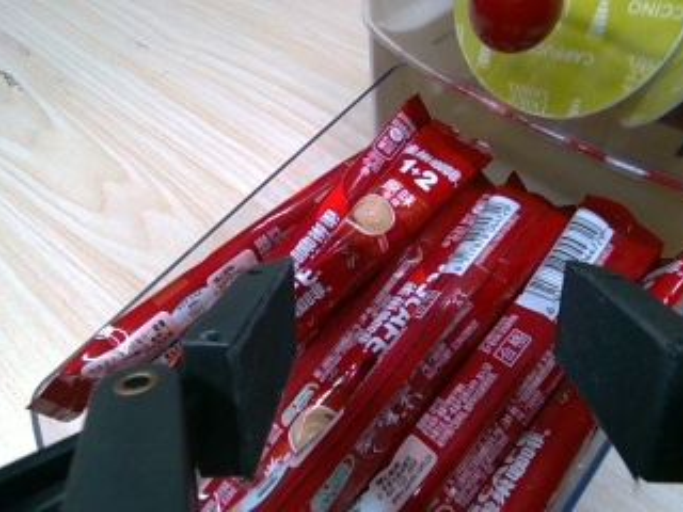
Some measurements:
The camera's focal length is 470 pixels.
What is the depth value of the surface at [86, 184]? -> The depth is 267 millimeters.
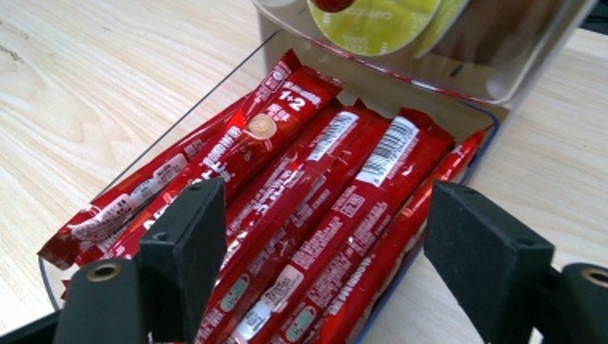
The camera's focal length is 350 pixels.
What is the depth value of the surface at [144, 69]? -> The depth is 307 millimeters.
